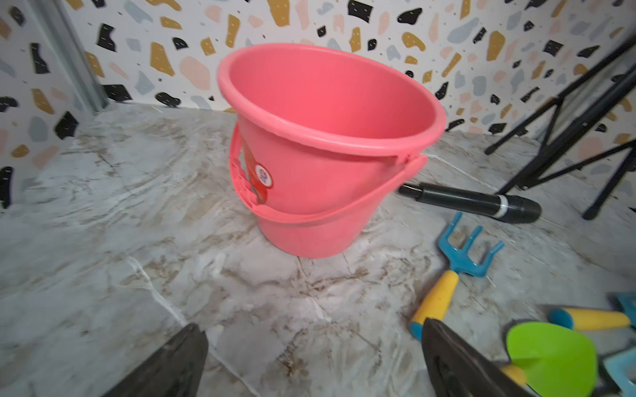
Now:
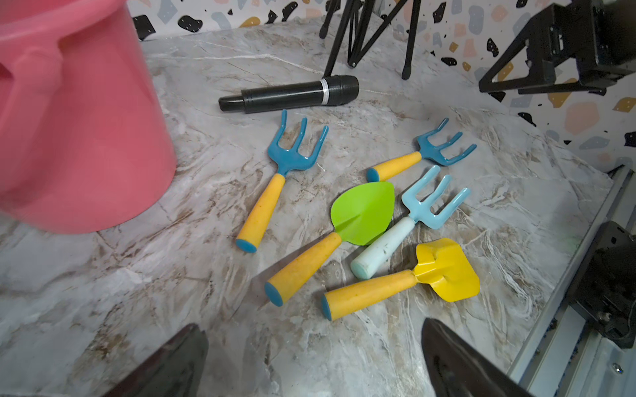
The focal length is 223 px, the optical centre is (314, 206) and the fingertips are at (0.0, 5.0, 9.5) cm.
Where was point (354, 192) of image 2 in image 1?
[539, 329]
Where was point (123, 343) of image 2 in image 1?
[303, 371]
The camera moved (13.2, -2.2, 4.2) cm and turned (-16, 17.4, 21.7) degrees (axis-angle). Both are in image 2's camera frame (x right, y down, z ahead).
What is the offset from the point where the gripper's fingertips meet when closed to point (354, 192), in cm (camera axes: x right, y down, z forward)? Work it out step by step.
Match in image 1: (539, 329)
Lens distortion: small
Without the rotation = (539, 329) rotated by (16, -17.4, -21.7) degrees = (436, 186)
Disparity in x = 436 − 354 = 82 px
Pixels from centre = 436 − 314 = 122 px
Depth = (focal length × move right − pixels from centre × move ahead) / disparity = (223 × 13.2 − 122 × 4.2) / 82 = (2943.6 − 512.4) / 82 = 2431.2 / 82 = 29.6 cm
Right of the camera ≈ 5.3 cm
Down from the camera ≈ -1.7 cm
From the fingertips = (right, down, depth) − fingertips = (5.3, -1.7, 29.6) − (0.0, 5.0, 9.5) = (5.3, -6.7, 20.1) cm
Between the fingers? no
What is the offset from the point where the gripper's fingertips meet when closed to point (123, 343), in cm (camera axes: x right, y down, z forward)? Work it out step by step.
Match in image 1: (303, 371)
Lens distortion: small
Without the rotation = (303, 371) rotated by (16, -17.4, -21.7) degrees = (285, 298)
Disparity in x = 285 − 123 = 162 px
Pixels from centre = 285 − 314 = -29 px
Depth = (focal length × move right − pixels from centre × move ahead) / disparity = (223 × 13.2 − (-29) × 4.2) / 162 = (2943.6 − (-121.8)) / 162 = 3065.4 / 162 = 18.9 cm
Right of the camera ≈ -16.3 cm
Down from the camera ≈ 10.9 cm
From the fingertips = (right, down, depth) − fingertips = (-16.3, 10.9, 18.9) − (0.0, 5.0, 9.5) = (-16.3, 5.9, 9.4) cm
Between the fingers? no
